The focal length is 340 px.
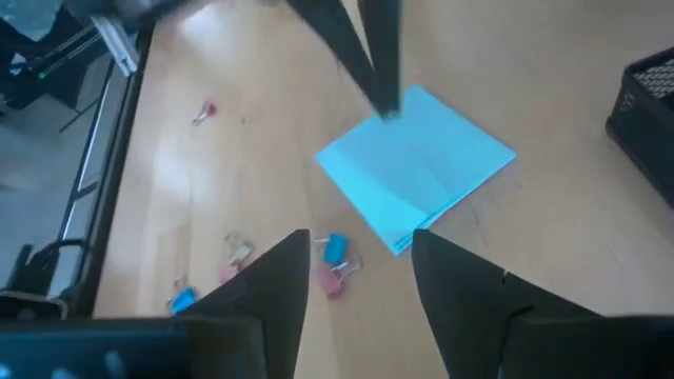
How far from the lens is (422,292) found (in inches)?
3.88

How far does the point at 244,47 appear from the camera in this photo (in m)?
0.336

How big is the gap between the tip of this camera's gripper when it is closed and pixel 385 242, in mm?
64

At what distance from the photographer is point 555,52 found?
183 mm

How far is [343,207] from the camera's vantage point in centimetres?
19.4

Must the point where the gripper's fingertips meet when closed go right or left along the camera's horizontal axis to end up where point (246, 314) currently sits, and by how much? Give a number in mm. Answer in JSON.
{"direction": "left", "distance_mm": 25}

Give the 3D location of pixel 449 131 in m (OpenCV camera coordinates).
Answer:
(0.062, -0.032, 0.187)

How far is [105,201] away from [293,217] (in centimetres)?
20.7

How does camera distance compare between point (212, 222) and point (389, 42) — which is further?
point (212, 222)

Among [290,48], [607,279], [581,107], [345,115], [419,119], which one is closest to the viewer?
[607,279]

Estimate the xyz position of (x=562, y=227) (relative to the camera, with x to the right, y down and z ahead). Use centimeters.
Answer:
(9.4, 1.6, 14.0)

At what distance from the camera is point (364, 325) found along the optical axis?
0.155 metres

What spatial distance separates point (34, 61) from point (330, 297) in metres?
0.640

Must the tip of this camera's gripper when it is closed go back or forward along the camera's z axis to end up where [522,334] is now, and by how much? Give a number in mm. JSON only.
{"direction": "back", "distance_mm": 53}

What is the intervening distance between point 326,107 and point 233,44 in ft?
0.571

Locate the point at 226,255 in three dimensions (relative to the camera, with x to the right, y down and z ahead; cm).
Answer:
(-6.8, 4.1, 21.4)

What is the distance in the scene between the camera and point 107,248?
0.275m

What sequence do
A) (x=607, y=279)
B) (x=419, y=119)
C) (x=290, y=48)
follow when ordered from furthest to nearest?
(x=290, y=48), (x=419, y=119), (x=607, y=279)

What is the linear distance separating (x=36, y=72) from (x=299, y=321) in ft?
2.201

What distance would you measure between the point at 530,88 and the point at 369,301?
0.454 ft

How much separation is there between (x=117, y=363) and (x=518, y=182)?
0.541 ft

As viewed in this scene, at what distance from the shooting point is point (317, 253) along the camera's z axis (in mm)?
186

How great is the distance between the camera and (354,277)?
170 millimetres

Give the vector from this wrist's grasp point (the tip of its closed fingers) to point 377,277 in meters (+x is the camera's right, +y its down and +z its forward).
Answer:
(0.010, 0.024, 0.056)

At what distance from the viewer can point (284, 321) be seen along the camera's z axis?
0.227 feet

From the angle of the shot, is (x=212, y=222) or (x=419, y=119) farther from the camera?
(x=212, y=222)
